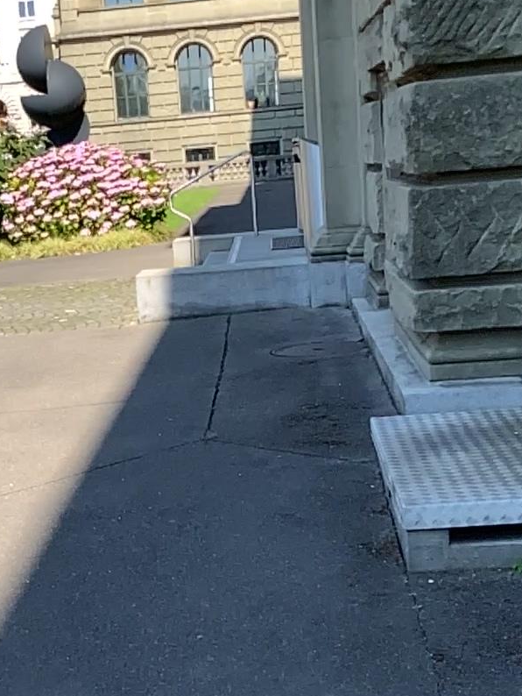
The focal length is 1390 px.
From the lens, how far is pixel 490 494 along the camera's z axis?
16.2 feet

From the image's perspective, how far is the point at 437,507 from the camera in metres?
4.85

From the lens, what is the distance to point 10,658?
4142 mm

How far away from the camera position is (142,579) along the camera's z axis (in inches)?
187
